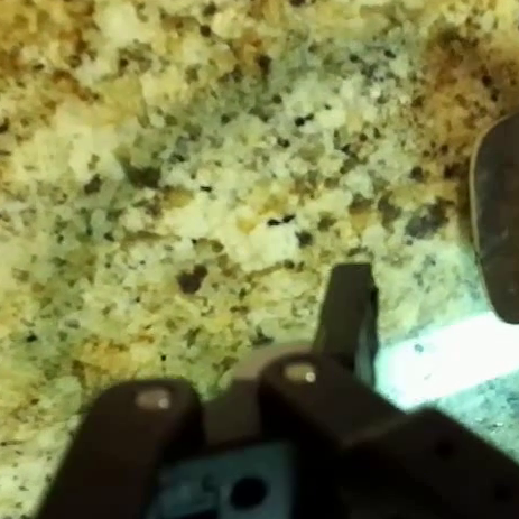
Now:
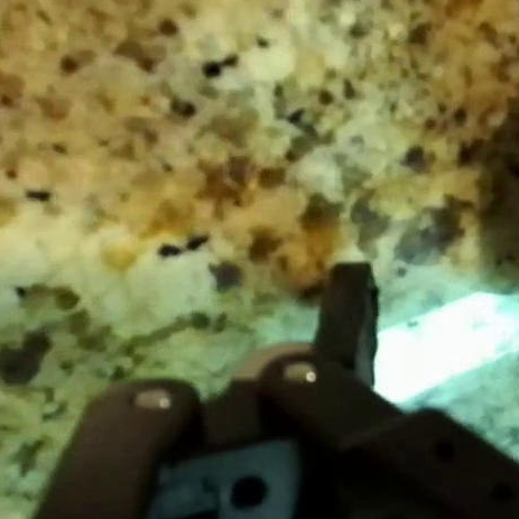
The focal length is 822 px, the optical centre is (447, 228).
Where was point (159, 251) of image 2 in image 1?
[268, 222]
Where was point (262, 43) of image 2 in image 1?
[327, 107]
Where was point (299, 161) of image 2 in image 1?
[347, 174]
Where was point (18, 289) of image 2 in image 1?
[192, 239]
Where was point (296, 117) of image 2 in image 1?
[346, 148]
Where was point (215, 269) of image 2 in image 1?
[298, 235]
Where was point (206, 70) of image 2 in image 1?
[296, 121]
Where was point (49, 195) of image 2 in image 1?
[211, 188]
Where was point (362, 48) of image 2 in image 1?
[384, 109]
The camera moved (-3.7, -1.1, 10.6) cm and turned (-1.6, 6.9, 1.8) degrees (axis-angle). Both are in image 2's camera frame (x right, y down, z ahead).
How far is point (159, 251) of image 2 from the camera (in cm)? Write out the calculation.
Match in image 1: (268, 222)
Lens distortion: small
With the camera's turn undone = (268, 222) rotated by (1.6, -6.9, -1.8) degrees = (160, 206)
Disparity in y = 206 − 251 = -45 px
Pixels from centre = 206 − 228 = -22 px
Depth = (focal length × move down − pixels from centre × move ahead) / disparity = (822 × (-1.1) − (-22) × 10.6) / (-45) = (-904.2 − (-233.2)) / (-45) = -671 / (-45) = 14.9 cm
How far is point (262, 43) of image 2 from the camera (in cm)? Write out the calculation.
Match in image 1: (327, 107)
Lens distortion: small
With the camera's turn undone = (327, 107) rotated by (1.6, -6.9, -1.8) degrees = (219, 86)
Disparity in x = 219 − 262 = -43 px
Pixels from centre = 219 − 447 = -228 px
Depth = (focal length × move right − pixels from centre × move ahead) / disparity = (822 × (-3.7) − (-228) × 10.6) / (-43) = (-3041.4 − (-2416.8)) / (-43) = -624.6 / (-43) = 14.5 cm
